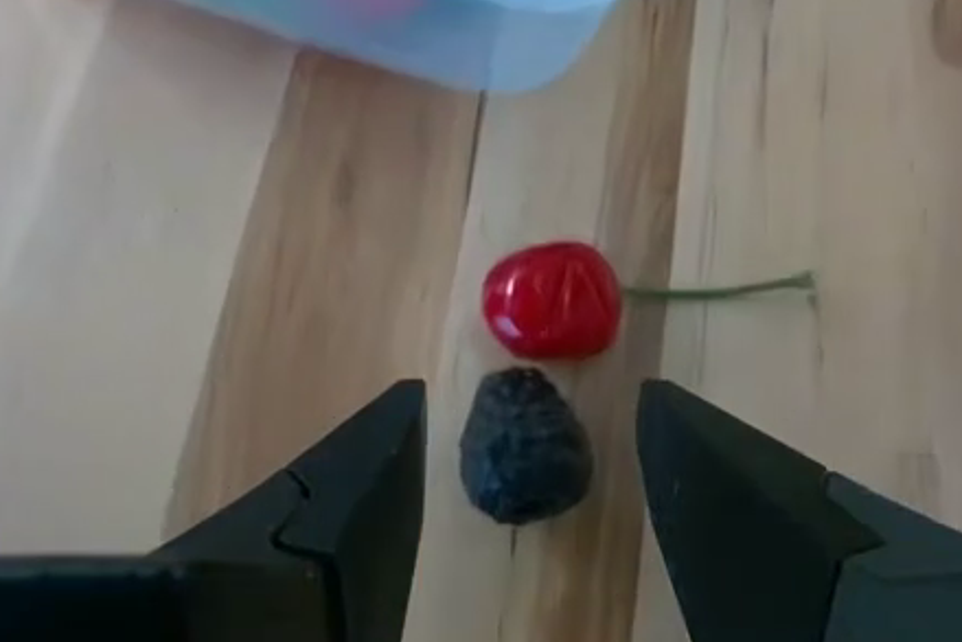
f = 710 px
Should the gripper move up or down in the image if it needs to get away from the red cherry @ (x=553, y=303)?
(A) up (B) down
B
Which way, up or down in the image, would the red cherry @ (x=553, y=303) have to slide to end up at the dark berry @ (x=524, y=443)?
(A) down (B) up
A
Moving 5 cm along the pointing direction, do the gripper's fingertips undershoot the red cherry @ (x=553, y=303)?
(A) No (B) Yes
A
